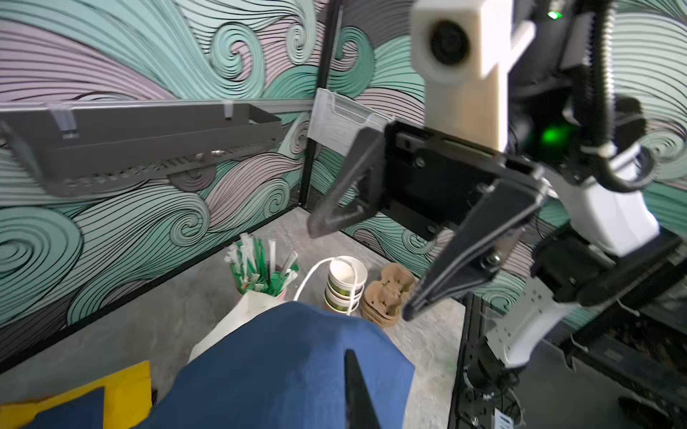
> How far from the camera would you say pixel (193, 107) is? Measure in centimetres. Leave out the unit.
49.1
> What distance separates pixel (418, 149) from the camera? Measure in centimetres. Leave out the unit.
15.8
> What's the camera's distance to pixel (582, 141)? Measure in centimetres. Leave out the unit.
18.2
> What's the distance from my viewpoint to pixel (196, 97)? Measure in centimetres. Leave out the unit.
52.9
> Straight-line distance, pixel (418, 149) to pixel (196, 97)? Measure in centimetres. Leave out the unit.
56.1
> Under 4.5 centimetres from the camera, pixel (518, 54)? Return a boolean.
False
